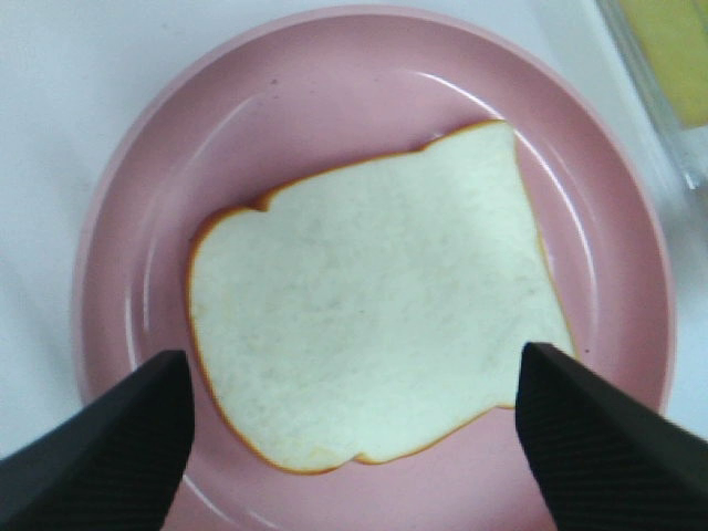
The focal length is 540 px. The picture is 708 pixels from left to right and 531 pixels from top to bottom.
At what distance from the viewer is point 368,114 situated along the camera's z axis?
208 millimetres

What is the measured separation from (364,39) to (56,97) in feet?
0.351

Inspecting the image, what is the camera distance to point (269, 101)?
0.194 meters

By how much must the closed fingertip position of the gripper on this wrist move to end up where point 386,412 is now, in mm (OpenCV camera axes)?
(12, 26, 64)

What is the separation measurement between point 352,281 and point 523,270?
64 mm

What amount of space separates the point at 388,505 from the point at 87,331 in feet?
0.397

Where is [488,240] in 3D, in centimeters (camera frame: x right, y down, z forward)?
(4.9, 0.0, 19.5)

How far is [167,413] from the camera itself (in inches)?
4.11

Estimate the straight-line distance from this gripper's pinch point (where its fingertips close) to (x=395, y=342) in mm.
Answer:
66

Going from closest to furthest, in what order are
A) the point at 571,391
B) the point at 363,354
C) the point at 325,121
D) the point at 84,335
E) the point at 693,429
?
the point at 571,391 → the point at 84,335 → the point at 363,354 → the point at 325,121 → the point at 693,429

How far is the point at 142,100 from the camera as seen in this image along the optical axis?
19.5 cm

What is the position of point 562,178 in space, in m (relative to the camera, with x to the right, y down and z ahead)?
(0.084, -0.025, 0.218)

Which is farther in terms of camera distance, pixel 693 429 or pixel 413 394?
pixel 693 429

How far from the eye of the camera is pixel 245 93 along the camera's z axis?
0.615 feet

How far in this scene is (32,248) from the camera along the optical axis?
182 millimetres

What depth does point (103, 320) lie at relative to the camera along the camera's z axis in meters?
0.168

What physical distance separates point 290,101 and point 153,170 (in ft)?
0.180

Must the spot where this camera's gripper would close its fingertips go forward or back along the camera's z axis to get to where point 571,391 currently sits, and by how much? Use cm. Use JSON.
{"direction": "back", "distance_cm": 2.5}

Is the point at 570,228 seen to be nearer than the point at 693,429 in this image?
Yes

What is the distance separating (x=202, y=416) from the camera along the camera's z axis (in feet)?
0.606

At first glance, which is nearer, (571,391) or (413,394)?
(571,391)

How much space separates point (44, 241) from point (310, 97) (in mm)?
103

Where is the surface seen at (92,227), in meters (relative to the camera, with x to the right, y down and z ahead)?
(-0.076, -0.004, 0.161)

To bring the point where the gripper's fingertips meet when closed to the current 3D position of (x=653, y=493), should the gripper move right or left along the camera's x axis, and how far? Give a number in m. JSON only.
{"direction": "right", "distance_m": 0.040}

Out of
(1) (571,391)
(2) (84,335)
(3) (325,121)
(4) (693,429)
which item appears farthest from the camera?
(4) (693,429)

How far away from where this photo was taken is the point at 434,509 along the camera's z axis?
204 mm

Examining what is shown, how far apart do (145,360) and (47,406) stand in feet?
0.119
